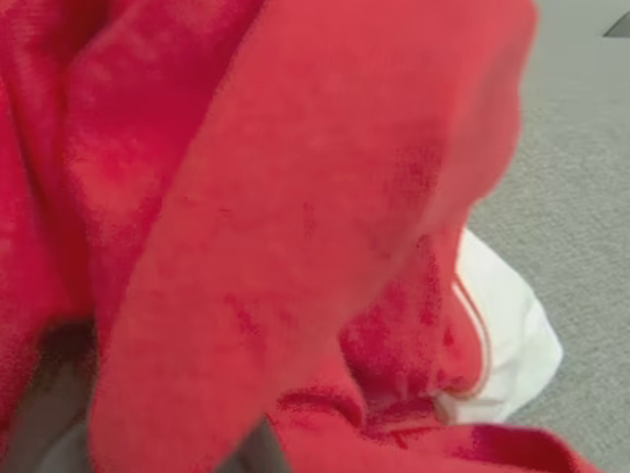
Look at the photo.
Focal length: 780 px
The spot at <189, 216> sits 7 cm from the camera.
Along the camera's viewing axis, the spot at <259, 138> is 7 cm out.
Seen from the camera, the spot at <210, 261> lies at a depth of 7 cm.
Measured in 3D, the distance from the spot at <210, 261> to the spot at <140, 99> is 2 cm.
The camera sees the spot at <165, 253> at a depth of 7 cm.
The range from the camera to the spot at <408, 173> is 7 cm.
The camera sees the spot at <121, 162> at a depth of 7 cm.
Measured from the camera, the spot at <140, 99> is 7 cm away.
